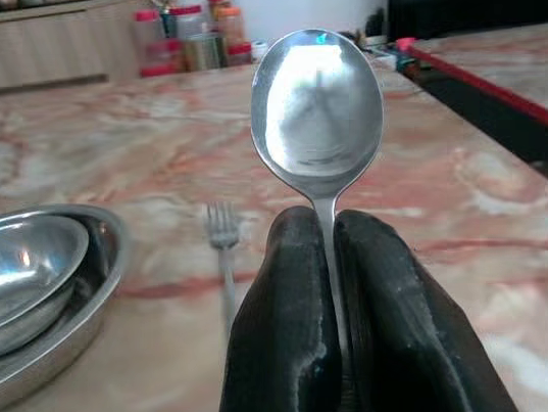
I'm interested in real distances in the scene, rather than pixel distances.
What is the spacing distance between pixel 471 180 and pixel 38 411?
0.34 m

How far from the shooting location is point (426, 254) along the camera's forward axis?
0.27 m

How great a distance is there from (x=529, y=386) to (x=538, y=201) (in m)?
0.17

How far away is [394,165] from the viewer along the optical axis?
1.256 ft

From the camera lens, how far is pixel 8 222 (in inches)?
9.69

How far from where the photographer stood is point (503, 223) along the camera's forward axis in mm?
283

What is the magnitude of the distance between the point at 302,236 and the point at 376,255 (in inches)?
0.59

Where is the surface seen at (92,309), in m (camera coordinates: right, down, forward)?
(-0.088, 0.050, 0.200)

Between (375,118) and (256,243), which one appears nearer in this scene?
(375,118)

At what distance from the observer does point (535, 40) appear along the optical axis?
2.516 feet

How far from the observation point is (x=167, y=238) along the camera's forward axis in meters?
0.32

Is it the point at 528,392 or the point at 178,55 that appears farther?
the point at 178,55

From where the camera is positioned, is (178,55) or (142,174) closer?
(142,174)

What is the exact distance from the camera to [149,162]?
1.504 ft

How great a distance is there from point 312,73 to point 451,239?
0.645ft

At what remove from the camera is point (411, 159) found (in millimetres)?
387

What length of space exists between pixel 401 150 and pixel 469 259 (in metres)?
0.18

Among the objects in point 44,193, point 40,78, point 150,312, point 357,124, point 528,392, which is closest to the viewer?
point 357,124

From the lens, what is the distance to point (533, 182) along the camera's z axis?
0.33 meters

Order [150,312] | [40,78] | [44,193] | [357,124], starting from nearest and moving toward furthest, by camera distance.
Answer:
1. [357,124]
2. [150,312]
3. [44,193]
4. [40,78]

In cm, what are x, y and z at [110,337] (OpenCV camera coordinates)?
(-9.0, 7.2, 22.7)

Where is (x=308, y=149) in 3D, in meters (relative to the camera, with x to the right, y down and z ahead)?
(0.010, -0.016, 0.119)

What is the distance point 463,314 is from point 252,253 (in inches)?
8.81
